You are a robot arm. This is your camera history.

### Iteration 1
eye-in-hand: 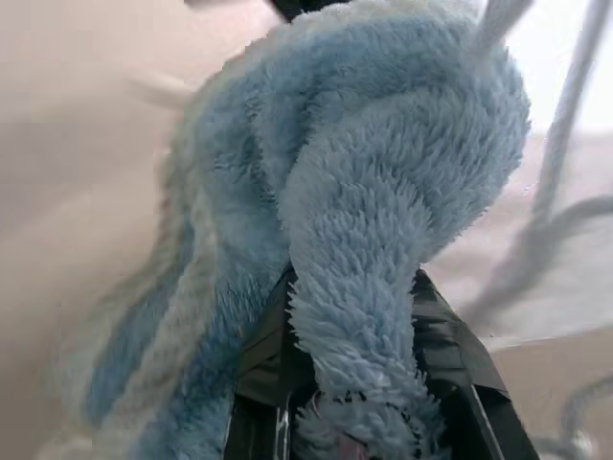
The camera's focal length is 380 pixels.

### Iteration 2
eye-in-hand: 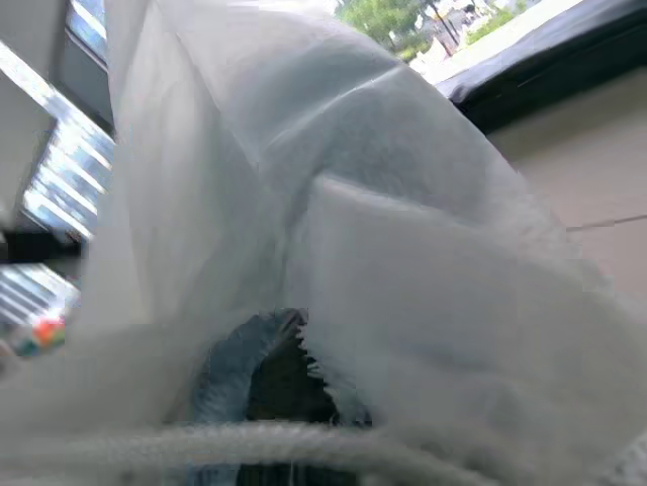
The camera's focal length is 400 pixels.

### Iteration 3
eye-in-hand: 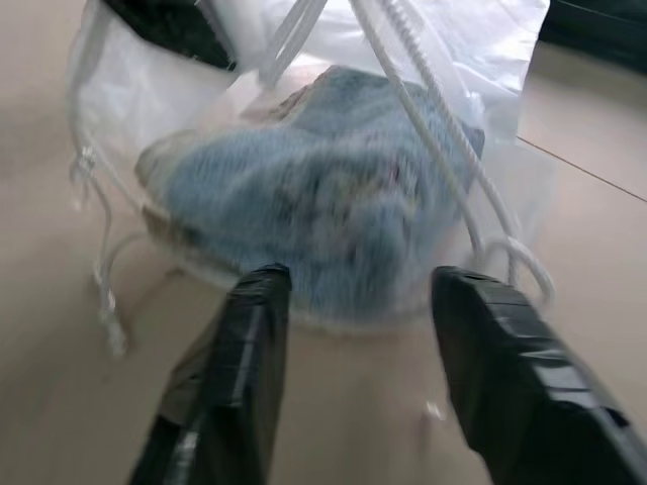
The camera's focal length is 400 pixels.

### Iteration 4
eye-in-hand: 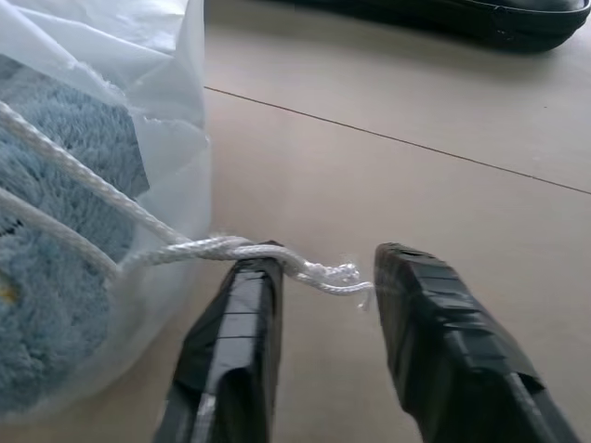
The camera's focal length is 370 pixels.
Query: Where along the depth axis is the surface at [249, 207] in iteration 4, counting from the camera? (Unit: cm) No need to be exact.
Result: The depth is 16 cm.
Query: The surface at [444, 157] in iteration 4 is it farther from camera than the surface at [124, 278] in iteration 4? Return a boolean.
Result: True
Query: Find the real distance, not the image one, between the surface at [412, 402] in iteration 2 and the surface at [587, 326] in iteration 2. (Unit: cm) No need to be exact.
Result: Straight line: 3 cm.
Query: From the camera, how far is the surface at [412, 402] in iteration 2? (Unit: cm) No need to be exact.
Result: Approximately 6 cm.
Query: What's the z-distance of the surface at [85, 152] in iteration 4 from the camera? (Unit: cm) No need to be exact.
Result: I'd estimate 9 cm.
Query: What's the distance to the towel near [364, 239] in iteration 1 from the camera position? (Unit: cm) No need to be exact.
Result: Its depth is about 6 cm.
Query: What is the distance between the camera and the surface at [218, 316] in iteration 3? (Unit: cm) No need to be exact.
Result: Its depth is about 7 cm.
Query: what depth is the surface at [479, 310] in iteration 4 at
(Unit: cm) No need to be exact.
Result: Somewhere near 7 cm.
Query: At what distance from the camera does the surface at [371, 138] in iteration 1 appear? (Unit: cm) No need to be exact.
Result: Somewhere near 7 cm.
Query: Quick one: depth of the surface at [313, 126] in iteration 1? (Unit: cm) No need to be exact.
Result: It's about 8 cm away.
